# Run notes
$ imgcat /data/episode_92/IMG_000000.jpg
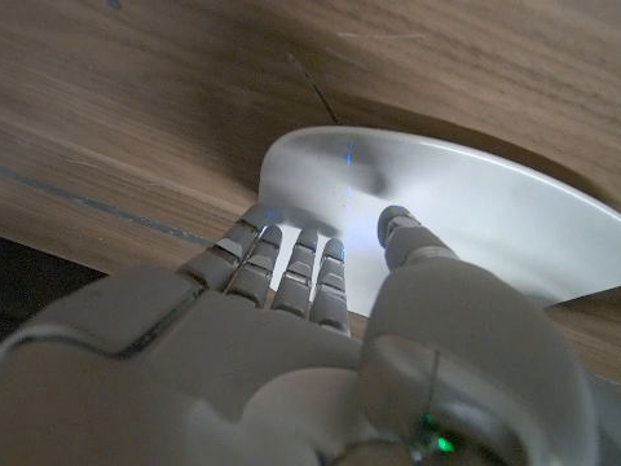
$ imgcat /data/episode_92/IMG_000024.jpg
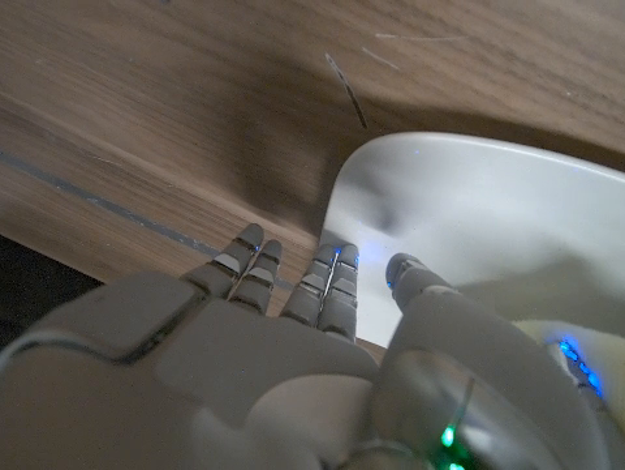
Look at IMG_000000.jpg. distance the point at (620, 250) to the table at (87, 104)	12.2 inches.
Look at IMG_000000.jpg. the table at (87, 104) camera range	7.2 inches.
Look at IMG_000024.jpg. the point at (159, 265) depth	11.7 inches.
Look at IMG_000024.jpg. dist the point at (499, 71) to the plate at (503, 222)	2.1 inches.
